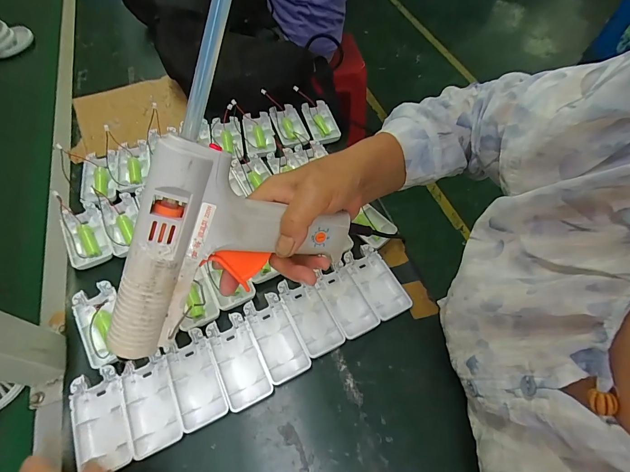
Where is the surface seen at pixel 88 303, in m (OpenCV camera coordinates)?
(-0.254, 0.075, 0.380)

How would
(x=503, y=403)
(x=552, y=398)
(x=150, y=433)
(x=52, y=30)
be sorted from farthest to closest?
1. (x=52, y=30)
2. (x=150, y=433)
3. (x=503, y=403)
4. (x=552, y=398)

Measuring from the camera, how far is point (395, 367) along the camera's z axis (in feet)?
1.21

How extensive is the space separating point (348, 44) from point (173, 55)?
711 mm

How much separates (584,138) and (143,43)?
701 mm

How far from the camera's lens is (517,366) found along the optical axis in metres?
0.25

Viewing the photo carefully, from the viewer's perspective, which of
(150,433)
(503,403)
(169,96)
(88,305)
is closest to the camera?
(503,403)

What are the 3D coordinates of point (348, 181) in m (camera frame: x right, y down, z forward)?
(0.027, -0.045, 0.275)

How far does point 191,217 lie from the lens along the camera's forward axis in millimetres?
239

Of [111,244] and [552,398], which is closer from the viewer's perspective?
[552,398]

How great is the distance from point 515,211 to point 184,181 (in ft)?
0.82

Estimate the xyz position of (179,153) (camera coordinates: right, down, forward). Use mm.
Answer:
(-86, -53, 216)

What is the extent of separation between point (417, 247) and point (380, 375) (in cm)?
105.8

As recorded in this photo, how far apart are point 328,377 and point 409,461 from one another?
0.11 metres

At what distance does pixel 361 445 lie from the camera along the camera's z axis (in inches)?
13.00

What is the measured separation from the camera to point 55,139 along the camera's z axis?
520 mm

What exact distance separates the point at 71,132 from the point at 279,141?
1.042 feet

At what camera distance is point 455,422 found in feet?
1.10

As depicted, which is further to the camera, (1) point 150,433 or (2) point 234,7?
(2) point 234,7

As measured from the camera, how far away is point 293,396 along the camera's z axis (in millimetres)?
349

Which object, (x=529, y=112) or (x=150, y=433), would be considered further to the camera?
(x=150, y=433)

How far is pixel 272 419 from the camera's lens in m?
0.34

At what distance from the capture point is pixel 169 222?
0.23 metres
